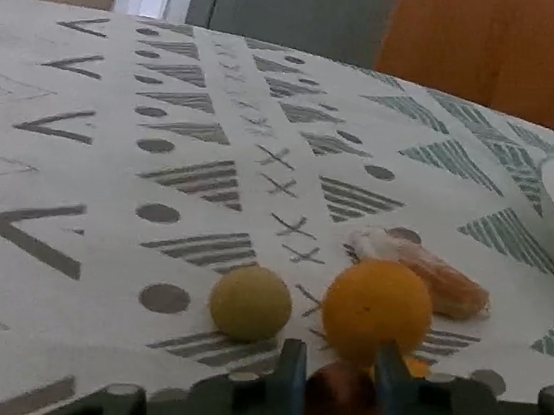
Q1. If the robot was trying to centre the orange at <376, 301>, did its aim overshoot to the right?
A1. No.

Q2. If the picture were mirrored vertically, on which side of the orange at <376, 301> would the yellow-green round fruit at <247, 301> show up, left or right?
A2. Left.

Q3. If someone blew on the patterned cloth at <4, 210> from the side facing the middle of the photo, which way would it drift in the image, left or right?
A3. Left.

